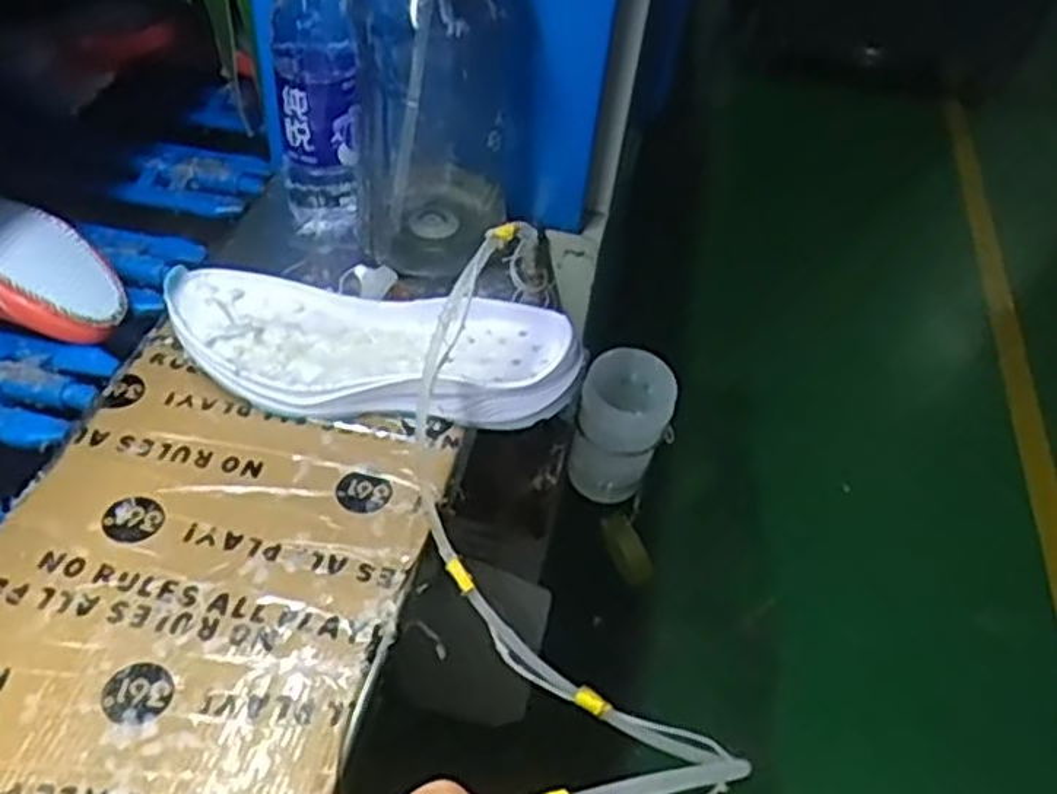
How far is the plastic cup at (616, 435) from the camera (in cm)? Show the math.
Opposite edges: (638, 347), (608, 504)
True span ≈ 13.5 cm
Apparent span = √((638 − 608)² + (504 − 347)²) = 160 px
Focal length ≈ 920 px
Distance from the camera = focal length × true span / apparent span = 920 × 13.5 / 160 = 77.6 cm
